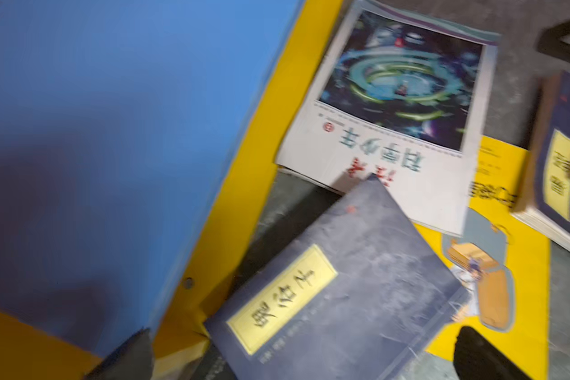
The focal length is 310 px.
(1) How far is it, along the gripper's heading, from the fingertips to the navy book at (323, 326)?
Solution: 10.7 centimeters
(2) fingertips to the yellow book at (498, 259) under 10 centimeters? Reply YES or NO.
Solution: NO
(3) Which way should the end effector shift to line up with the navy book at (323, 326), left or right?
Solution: right
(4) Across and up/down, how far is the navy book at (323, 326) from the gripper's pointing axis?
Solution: right 1.8 centimeters, down 12.9 centimeters
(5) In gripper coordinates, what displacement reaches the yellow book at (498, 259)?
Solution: right 18.3 centimeters, down 10.7 centimeters, forward 15.6 centimeters
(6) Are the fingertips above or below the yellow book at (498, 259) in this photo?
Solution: below
